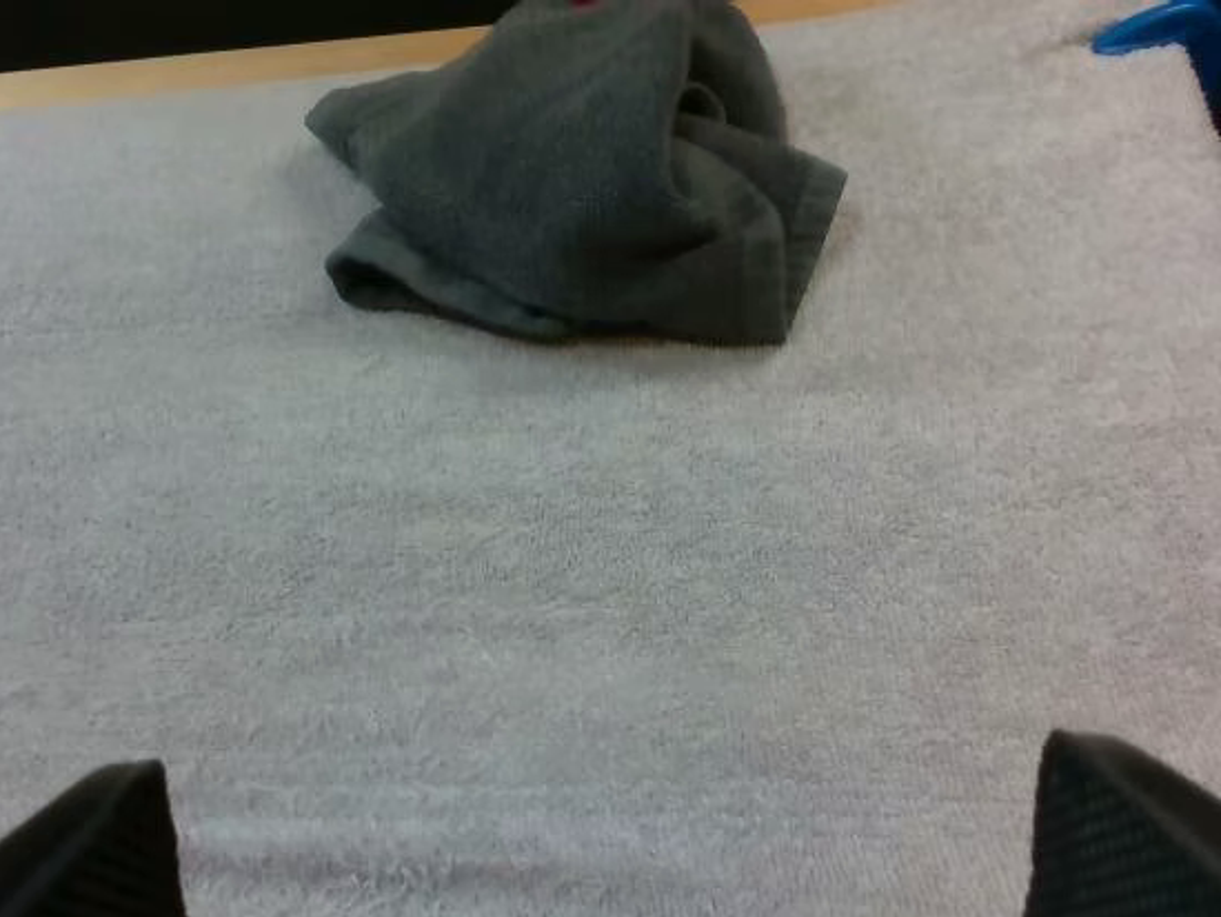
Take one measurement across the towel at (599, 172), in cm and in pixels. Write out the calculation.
Physical size ≈ 19.4 cm
Edges: (356, 172), (842, 172)
Apparent size = 842 - 356 = 486 px
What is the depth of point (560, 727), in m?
0.397
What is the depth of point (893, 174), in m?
0.552
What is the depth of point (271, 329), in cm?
55.5
